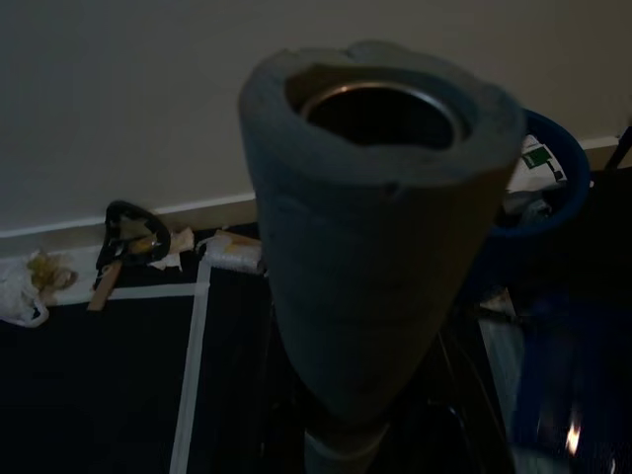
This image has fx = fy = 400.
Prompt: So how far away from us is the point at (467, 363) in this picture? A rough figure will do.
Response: ~7 cm

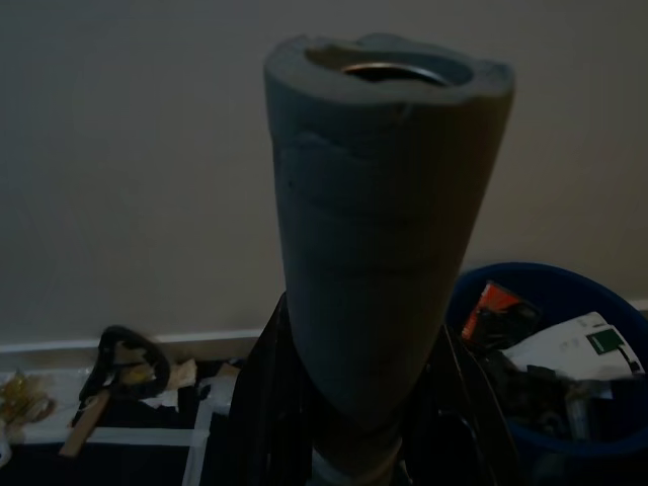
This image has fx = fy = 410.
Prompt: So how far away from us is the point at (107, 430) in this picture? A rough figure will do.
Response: ~76 cm

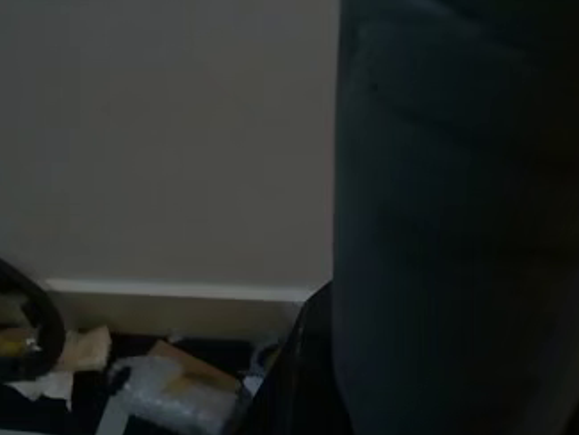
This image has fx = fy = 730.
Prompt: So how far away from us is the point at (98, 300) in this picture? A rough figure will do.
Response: ~85 cm

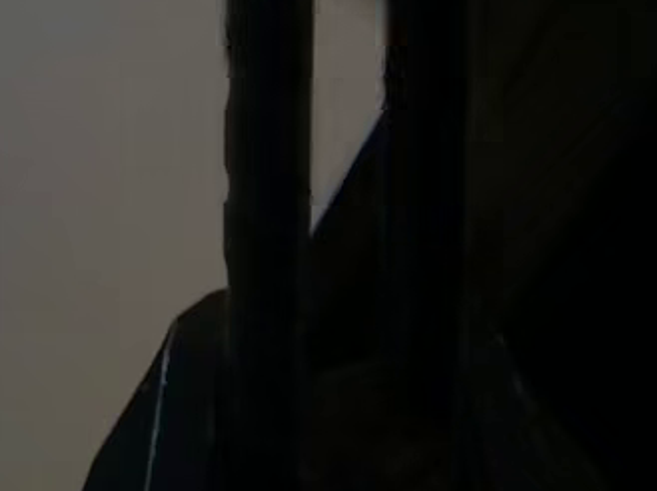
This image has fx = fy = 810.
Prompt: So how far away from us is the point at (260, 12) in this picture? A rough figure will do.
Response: ~6 cm

